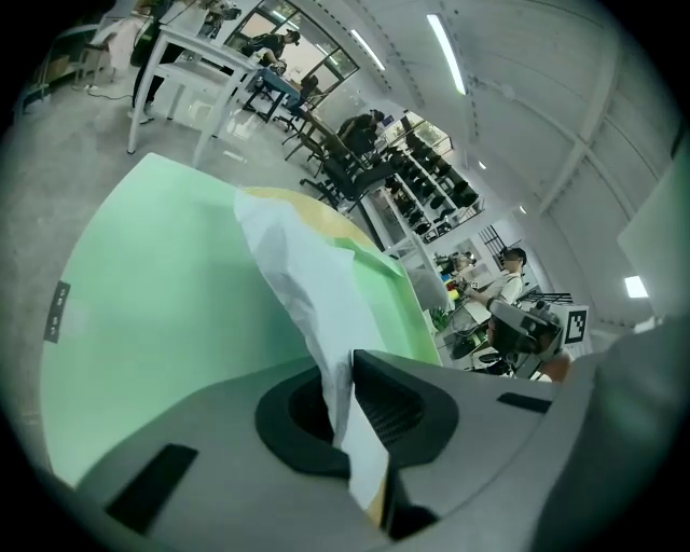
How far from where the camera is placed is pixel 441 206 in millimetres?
2292

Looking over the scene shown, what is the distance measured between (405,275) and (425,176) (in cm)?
287.8

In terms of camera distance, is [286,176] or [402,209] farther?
[402,209]

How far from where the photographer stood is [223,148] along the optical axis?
1070 mm

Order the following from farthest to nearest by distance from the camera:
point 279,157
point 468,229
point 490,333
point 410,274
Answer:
1. point 468,229
2. point 279,157
3. point 410,274
4. point 490,333

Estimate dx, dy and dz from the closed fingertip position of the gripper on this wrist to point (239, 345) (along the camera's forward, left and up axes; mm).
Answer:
(-4, 89, -1)

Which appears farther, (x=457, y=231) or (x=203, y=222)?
(x=457, y=231)

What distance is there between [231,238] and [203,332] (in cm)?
8.8

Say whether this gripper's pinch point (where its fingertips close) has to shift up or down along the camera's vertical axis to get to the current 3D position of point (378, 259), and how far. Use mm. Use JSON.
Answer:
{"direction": "up", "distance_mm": 84}

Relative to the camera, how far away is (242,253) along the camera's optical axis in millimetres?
139

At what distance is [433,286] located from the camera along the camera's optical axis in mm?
844

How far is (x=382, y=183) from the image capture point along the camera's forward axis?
2.110 meters

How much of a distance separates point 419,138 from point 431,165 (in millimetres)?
671

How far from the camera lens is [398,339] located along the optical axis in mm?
300

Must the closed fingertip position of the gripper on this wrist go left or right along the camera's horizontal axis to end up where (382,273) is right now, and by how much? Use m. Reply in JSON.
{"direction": "right", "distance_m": 0.072}

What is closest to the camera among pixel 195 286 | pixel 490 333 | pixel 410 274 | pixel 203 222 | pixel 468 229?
pixel 195 286

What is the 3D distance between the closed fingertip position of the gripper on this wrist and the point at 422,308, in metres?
0.859

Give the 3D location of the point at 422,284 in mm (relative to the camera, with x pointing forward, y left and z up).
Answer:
(865, -424, -52)

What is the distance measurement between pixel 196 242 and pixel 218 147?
1786 millimetres

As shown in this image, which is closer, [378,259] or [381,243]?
[378,259]

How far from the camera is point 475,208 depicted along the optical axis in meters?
2.246

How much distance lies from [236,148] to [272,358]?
2020mm

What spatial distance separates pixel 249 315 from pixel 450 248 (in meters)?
3.142

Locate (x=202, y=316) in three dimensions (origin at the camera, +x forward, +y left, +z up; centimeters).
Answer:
(9.2, 10.3, -3.0)

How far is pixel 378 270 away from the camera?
35.0 cm

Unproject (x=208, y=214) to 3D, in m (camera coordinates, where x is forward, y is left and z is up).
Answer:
(0.124, 0.132, 0.059)

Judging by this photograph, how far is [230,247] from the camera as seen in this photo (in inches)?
5.16
